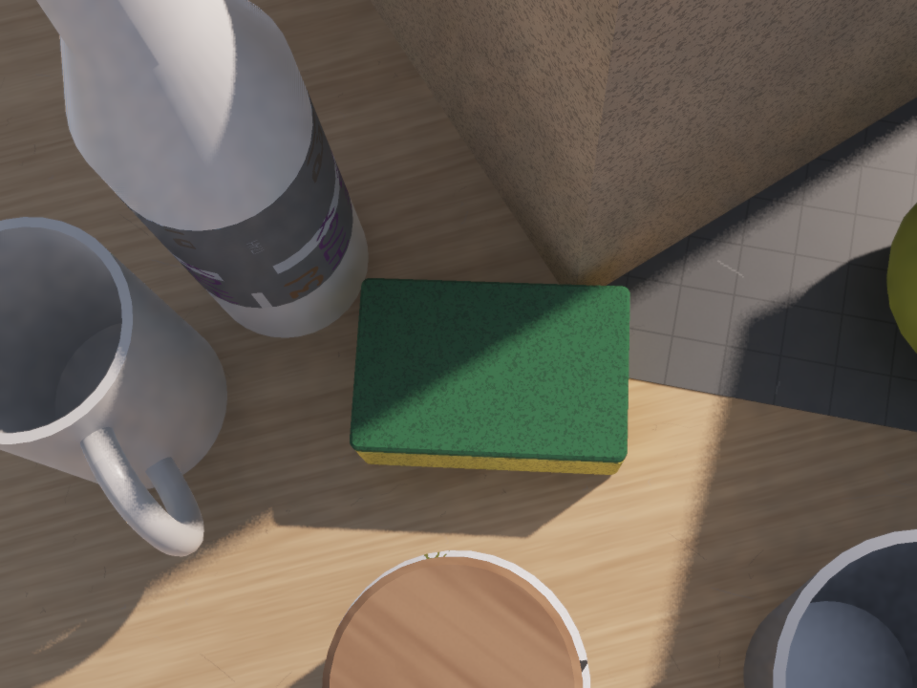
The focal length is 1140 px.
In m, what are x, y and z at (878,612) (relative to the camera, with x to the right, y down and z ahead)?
(0.138, 0.088, 0.373)

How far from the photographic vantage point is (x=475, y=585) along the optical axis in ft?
0.857

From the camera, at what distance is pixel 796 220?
416mm

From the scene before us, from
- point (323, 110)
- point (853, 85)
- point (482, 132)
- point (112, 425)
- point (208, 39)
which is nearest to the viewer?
point (208, 39)

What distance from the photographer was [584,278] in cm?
38.7

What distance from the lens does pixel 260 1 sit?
452 mm

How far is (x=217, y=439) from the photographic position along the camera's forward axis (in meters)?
0.409

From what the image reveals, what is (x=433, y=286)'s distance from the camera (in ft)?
1.247

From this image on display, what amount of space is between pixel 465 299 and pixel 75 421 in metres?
0.132

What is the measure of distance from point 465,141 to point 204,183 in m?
0.167

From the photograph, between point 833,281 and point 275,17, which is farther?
point 275,17

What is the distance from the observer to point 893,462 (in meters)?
0.394

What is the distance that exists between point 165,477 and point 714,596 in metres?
0.189

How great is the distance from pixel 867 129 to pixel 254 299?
0.771 feet

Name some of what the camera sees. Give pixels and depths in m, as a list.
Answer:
- sponge [492, 376]: 0.372 m

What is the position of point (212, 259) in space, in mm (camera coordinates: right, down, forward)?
(-71, -25, 330)

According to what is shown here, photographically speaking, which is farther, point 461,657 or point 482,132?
point 482,132

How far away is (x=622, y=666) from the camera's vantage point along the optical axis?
1.254 feet
